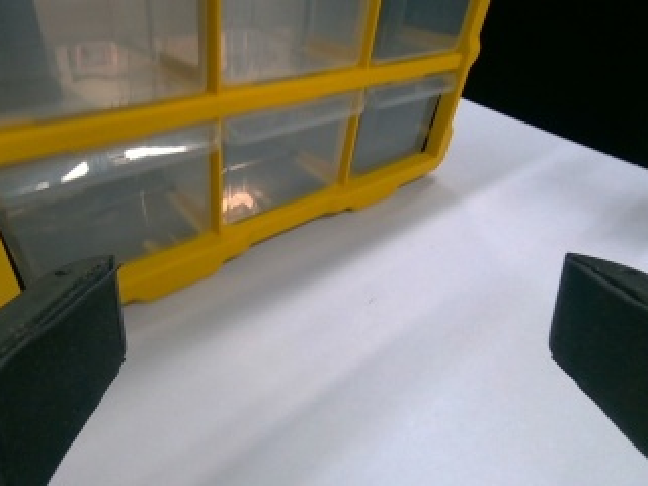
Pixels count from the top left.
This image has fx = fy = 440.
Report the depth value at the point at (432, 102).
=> 40.4 centimeters.
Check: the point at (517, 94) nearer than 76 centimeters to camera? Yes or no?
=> No.
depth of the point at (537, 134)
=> 59.1 centimeters.
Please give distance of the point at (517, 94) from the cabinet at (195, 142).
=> 95.4 centimeters.
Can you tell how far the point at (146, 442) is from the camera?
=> 20.1 centimeters.
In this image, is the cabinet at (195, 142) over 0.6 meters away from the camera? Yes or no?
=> No.
